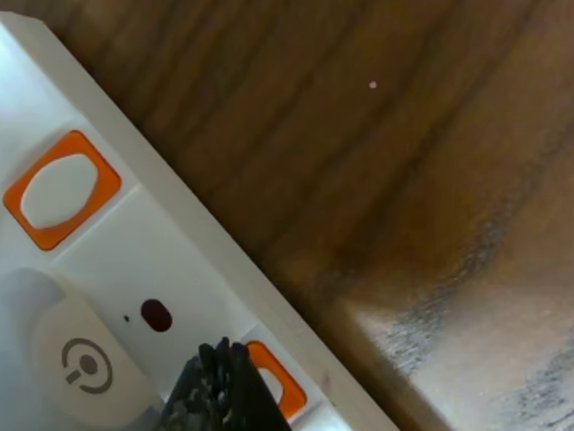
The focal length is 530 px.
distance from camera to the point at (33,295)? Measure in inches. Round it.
3 in
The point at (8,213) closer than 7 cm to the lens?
no
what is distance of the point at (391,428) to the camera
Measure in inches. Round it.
4 in
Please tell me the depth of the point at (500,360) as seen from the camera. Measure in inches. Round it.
4 in
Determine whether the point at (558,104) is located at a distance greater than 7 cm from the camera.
yes
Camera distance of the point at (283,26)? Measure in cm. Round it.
11 cm
